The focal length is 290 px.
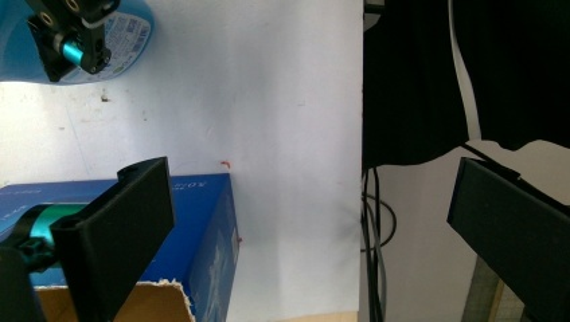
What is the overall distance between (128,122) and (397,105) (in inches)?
12.71

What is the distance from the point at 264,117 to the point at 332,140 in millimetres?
75

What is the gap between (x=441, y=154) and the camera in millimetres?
421

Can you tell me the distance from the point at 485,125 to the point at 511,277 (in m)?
0.398

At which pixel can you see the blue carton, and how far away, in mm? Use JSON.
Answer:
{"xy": [202, 227], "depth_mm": 216}

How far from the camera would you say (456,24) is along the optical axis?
349 mm

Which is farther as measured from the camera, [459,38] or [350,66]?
[459,38]

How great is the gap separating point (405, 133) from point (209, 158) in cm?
26.0

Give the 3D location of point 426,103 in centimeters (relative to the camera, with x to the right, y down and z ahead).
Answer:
(18.6, -7.5, 38.3)

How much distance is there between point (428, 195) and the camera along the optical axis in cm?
104.1

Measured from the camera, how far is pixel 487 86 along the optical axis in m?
0.361

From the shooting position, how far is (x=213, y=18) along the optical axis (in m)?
0.267

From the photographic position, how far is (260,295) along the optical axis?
37.1cm

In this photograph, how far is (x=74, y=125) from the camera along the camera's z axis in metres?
0.297

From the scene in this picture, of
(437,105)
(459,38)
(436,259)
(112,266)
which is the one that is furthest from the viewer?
(436,259)

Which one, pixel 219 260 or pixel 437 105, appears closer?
pixel 219 260

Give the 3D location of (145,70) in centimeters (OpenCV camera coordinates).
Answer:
(-13.5, -8.8, 28.1)

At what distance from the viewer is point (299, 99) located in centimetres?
29.3
